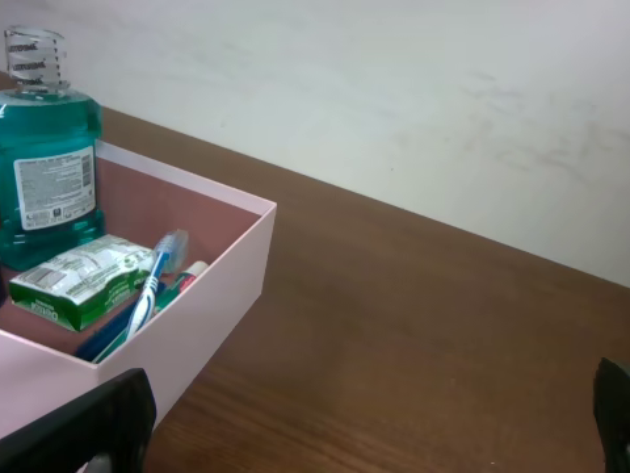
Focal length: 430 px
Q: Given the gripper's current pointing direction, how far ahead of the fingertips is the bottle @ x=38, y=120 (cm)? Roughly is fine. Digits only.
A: 22
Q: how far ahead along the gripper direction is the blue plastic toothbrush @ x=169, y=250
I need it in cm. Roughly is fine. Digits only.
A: 23
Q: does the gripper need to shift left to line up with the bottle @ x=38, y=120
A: yes
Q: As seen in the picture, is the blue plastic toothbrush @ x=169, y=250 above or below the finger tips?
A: above
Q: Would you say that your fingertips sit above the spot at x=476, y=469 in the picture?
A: yes
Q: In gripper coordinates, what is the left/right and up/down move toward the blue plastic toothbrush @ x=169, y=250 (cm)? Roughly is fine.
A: left: 15 / down: 8
